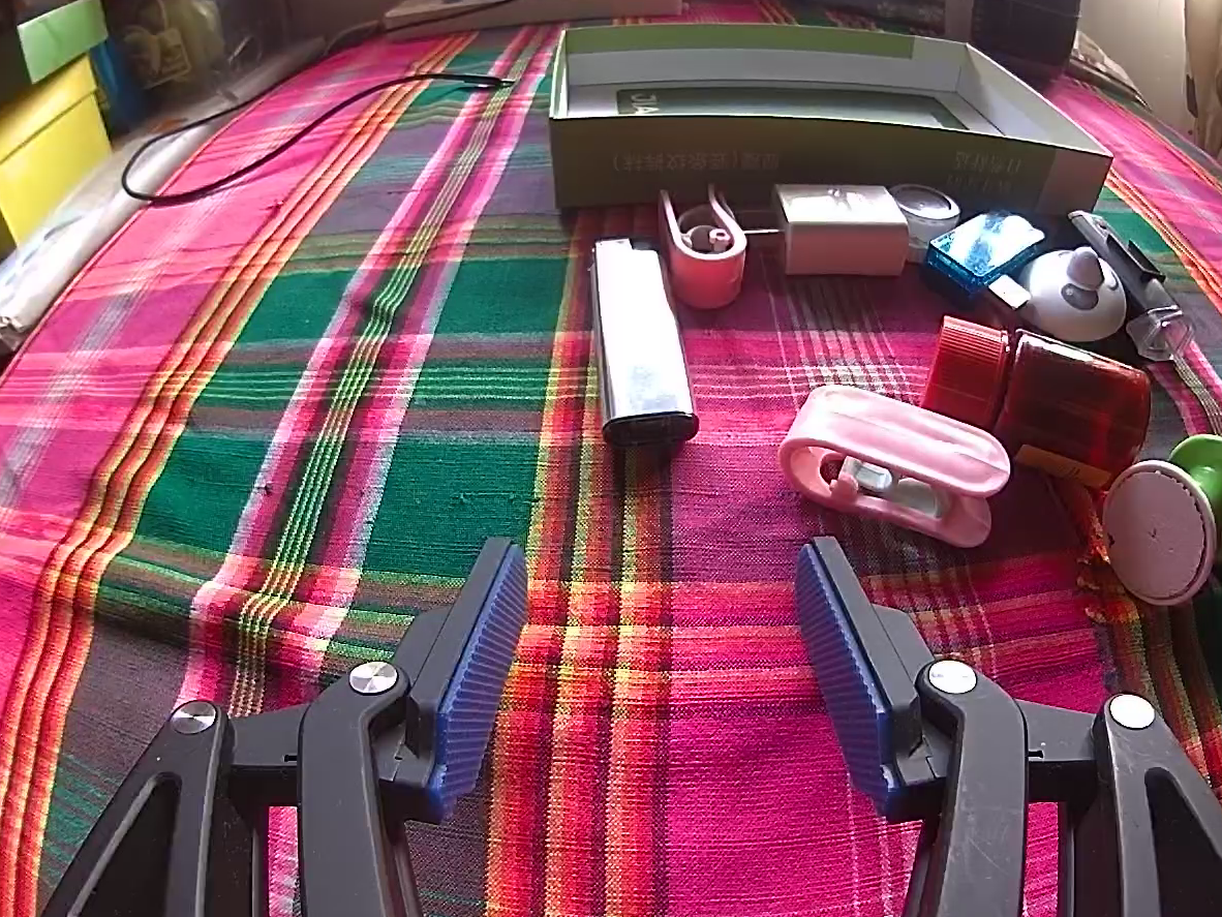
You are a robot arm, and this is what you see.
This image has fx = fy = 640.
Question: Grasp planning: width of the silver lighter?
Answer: 21 mm

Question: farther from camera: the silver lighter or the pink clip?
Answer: The silver lighter

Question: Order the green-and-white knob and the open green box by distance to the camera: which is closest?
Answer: The green-and-white knob

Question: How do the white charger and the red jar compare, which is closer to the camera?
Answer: The red jar

